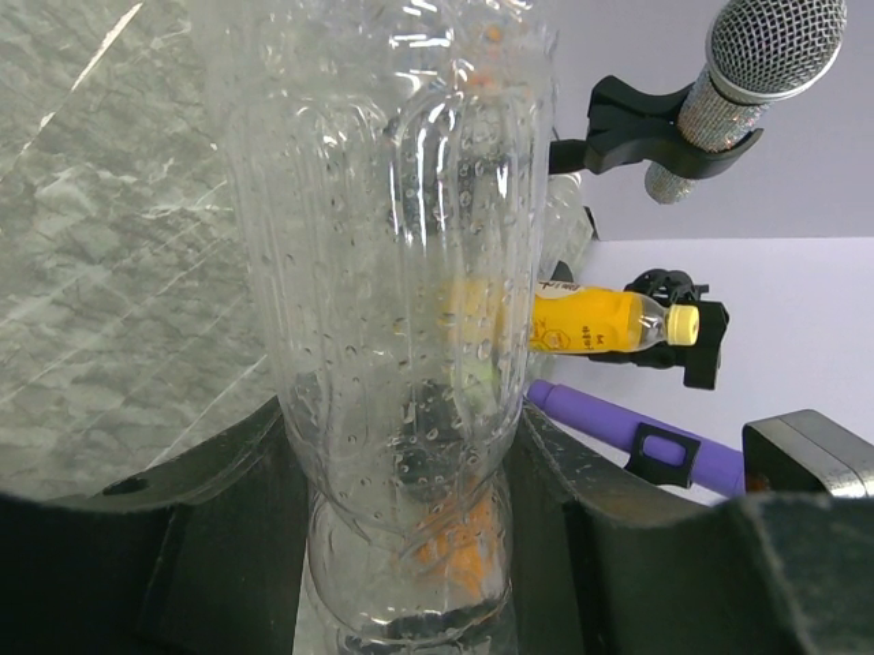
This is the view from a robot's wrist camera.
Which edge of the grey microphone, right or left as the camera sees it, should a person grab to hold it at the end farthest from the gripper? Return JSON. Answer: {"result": "right"}
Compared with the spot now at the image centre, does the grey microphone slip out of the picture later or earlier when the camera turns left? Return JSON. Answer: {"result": "earlier"}
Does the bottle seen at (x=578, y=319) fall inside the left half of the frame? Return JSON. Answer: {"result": "no"}
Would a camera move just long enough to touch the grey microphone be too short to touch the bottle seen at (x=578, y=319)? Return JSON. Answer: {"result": "yes"}
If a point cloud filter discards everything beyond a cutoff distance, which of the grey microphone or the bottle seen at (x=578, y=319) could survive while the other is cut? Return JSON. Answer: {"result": "the grey microphone"}
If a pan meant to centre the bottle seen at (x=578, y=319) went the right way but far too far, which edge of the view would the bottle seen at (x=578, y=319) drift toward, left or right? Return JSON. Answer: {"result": "left"}
